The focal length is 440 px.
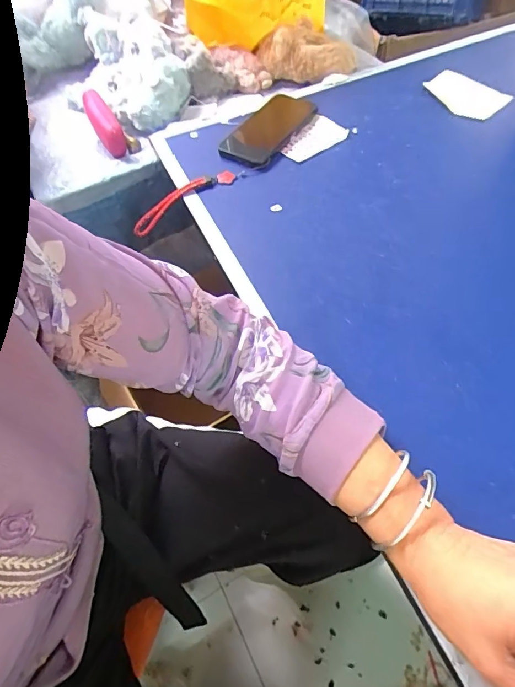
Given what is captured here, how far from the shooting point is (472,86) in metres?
0.677

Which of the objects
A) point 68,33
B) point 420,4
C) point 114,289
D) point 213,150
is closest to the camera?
point 114,289

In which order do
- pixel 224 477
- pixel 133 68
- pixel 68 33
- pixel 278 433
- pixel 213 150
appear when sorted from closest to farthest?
1. pixel 278 433
2. pixel 224 477
3. pixel 213 150
4. pixel 133 68
5. pixel 68 33

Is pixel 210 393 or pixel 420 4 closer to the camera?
pixel 210 393

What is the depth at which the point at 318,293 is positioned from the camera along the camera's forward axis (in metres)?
0.484

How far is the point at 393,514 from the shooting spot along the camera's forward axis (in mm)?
298

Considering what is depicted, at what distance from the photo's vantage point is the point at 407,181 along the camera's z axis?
57.7cm

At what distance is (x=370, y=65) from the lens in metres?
0.733

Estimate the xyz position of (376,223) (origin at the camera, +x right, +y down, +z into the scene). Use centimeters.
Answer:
(14.7, -14.8, 53.7)

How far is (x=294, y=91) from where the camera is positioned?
0.710 metres

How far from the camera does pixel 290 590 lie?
79.7cm

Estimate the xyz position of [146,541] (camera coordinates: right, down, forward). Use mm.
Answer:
(-114, 204, 452)

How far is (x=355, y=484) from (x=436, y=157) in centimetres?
49.7

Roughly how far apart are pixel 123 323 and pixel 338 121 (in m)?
0.510

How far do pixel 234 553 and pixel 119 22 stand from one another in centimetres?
82.7

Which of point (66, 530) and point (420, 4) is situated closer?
point (66, 530)

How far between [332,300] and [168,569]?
1.138 feet

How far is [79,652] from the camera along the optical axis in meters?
0.364

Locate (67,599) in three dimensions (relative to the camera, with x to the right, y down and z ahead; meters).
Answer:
(-0.156, 0.210, 0.358)

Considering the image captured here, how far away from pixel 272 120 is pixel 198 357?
604 millimetres

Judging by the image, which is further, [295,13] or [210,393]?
[295,13]

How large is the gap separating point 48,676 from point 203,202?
517mm

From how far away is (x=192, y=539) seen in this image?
0.463 m
